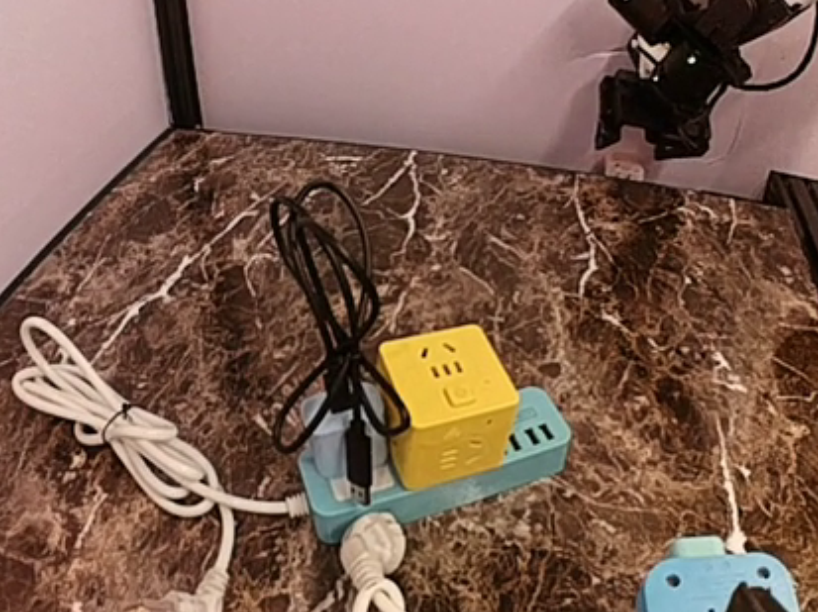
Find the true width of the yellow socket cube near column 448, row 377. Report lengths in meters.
Maybe 0.056 m.
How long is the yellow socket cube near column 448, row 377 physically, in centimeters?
7.9 cm or so.
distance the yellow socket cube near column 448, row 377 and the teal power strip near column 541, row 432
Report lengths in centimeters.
Estimated: 8.6 cm.
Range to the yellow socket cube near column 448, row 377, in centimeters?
I'd say 34.5 cm.
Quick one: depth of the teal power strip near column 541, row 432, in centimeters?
About 39.6 cm from the camera.
